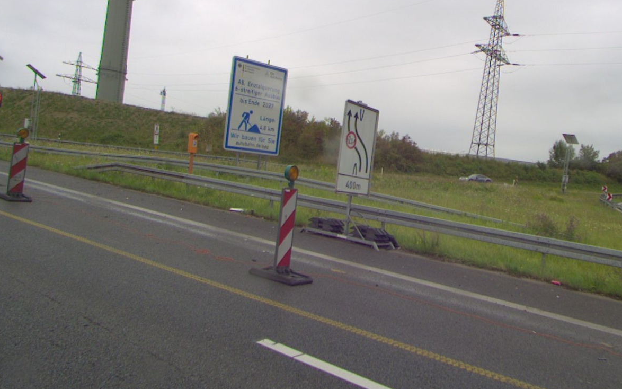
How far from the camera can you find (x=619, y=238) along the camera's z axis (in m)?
15.5

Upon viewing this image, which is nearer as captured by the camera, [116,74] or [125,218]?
[125,218]

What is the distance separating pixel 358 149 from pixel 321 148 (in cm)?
5432

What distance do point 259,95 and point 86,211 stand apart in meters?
14.9

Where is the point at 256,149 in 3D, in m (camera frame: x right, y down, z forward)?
(-2.52, -2.08, 25.81)

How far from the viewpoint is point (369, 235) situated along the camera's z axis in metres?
11.4

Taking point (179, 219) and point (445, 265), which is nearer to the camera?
point (445, 265)

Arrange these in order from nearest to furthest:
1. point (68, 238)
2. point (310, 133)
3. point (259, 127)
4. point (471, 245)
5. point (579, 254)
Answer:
point (68, 238)
point (579, 254)
point (471, 245)
point (259, 127)
point (310, 133)

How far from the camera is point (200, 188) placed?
18.3 meters

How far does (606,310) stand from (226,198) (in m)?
12.1

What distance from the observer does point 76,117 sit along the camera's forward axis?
6709 cm

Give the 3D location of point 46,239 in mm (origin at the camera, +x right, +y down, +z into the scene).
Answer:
(-3713, 611, 8152)

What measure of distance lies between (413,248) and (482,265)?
1.68 m

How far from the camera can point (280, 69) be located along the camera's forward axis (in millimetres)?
26002

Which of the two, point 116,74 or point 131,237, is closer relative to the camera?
point 131,237

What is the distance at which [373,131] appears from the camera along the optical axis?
12.2 meters

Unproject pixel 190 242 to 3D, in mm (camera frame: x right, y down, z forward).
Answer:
(-1970, 773, 9191)

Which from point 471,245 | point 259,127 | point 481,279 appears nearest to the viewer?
point 481,279

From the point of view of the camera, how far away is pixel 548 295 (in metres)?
8.01

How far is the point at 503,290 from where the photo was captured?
8119 mm

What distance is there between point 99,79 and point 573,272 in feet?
277

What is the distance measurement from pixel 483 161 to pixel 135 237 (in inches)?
2750

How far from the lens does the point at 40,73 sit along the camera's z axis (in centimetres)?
4640
